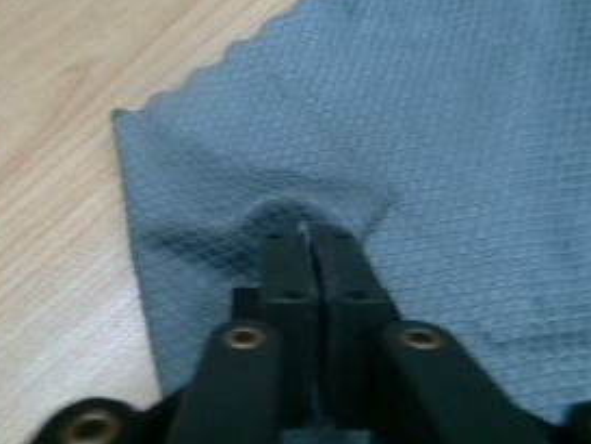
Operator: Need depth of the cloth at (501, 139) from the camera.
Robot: Approximately 0.127 m
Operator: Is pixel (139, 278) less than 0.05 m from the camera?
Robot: No
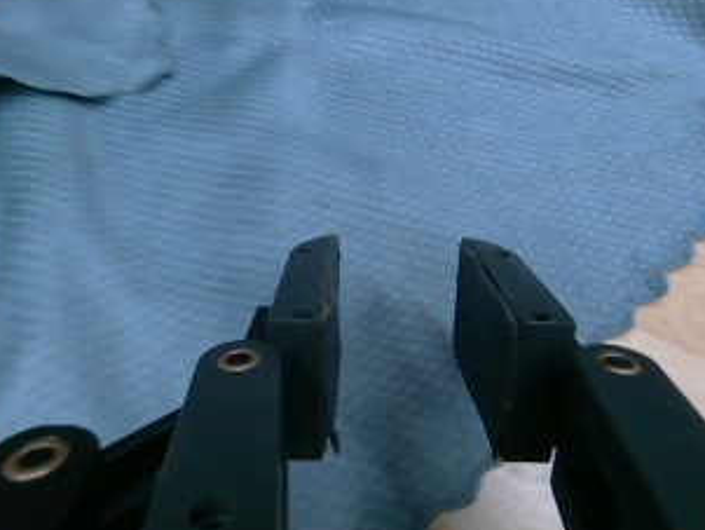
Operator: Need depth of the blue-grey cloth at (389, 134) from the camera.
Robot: Approximately 0.142 m
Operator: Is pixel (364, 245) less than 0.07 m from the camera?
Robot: No
